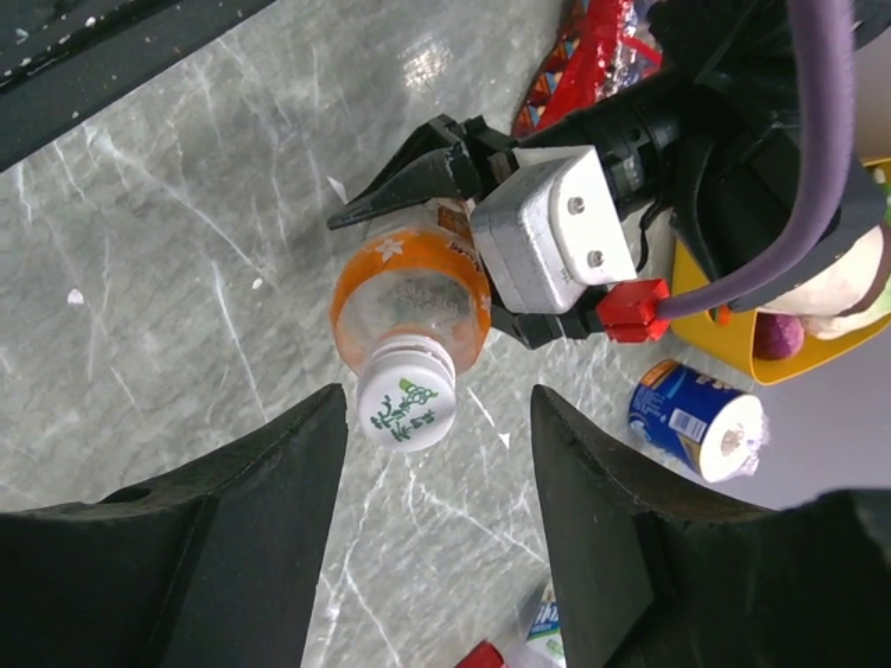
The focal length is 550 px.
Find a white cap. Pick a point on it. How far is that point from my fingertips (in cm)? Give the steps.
Where the fingertips would meet: at (436, 398), depth ≈ 14.9 cm
White cap: at (407, 397), depth ≈ 15.9 cm
Ahead = object depth - fingertip depth = 15.9 - 14.9 = 1.0 cm
Right of the fingertips ≈ -0.9 cm
Down from the fingertips ≈ 0.1 cm
Total distance = √(ahead² + right² + down²) = √(1.0² + (-0.9)² + 0.1²) = 1.3 cm
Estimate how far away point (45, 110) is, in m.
0.296
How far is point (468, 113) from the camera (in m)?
0.420
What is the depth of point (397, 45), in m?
0.377
